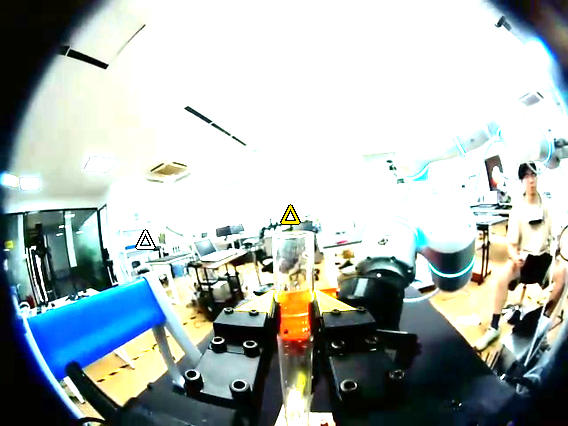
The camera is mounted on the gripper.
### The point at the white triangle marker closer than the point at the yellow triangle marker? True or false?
true

